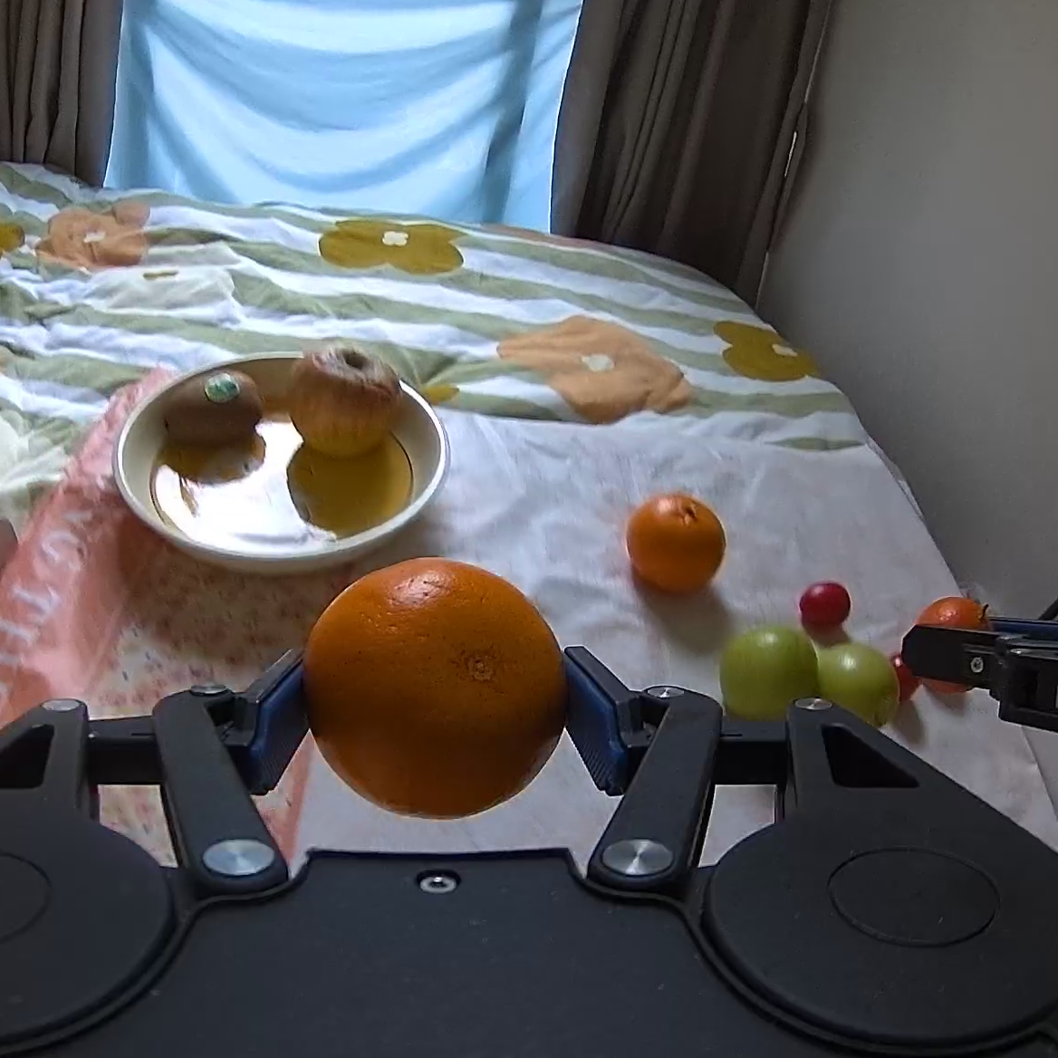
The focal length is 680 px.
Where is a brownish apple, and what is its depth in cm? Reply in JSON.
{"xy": [346, 411], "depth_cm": 38.8}
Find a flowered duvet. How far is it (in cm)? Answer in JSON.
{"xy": [272, 280], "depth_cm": 103.0}
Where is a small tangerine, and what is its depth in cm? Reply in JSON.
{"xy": [951, 612], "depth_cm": 19.0}
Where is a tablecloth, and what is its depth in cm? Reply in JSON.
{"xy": [543, 479], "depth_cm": 44.7}
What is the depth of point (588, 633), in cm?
35.3
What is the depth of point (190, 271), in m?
1.026
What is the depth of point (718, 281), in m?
1.525
